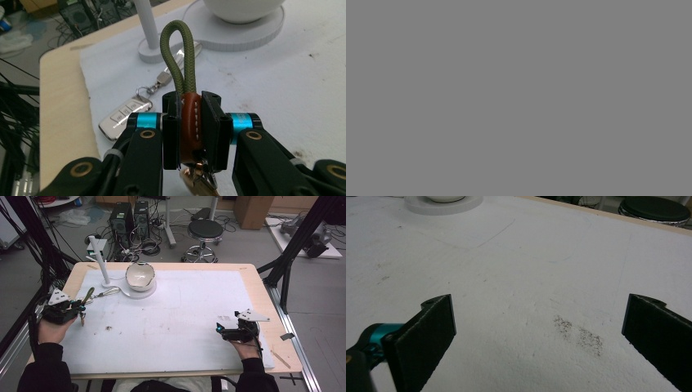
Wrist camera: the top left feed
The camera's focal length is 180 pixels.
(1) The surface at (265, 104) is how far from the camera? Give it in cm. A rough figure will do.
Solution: The depth is 21 centimetres.
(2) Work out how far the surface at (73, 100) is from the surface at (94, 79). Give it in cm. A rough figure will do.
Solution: Roughly 5 centimetres.
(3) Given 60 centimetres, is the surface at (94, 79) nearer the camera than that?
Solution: Yep.
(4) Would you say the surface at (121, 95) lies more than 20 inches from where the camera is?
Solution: Nope.
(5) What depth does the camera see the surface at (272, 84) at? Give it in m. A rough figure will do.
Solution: About 0.23 metres from the camera.
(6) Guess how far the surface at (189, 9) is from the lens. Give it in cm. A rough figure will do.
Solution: Its depth is about 34 centimetres.
